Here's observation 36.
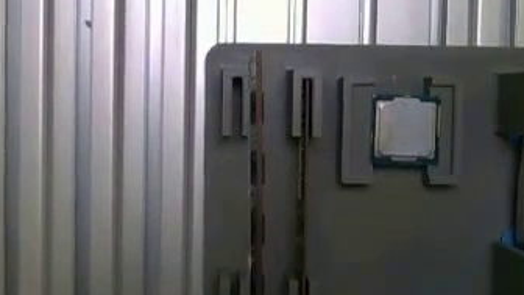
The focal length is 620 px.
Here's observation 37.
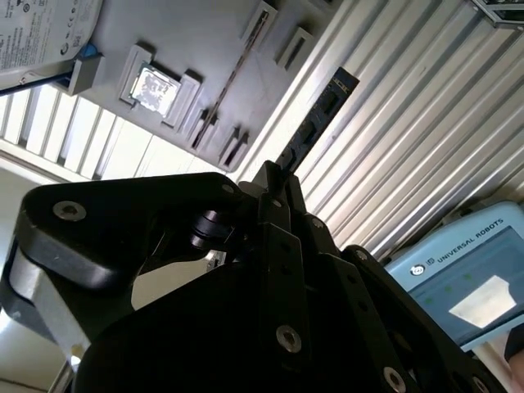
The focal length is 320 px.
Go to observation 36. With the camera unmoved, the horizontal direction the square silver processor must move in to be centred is left.
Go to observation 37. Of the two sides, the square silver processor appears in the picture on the left.
